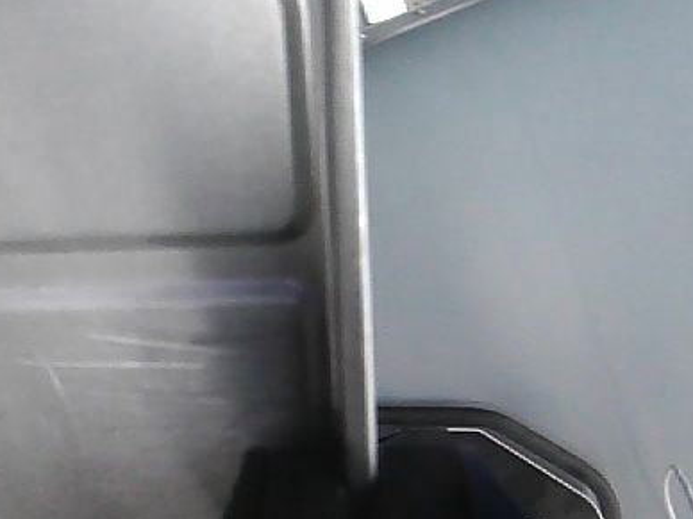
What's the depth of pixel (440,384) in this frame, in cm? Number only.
99.1
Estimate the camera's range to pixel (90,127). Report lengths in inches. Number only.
4.6
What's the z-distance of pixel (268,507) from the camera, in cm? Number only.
9.6
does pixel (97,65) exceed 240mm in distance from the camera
no
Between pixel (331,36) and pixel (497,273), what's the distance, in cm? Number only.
87.7
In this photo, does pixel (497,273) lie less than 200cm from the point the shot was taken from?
yes
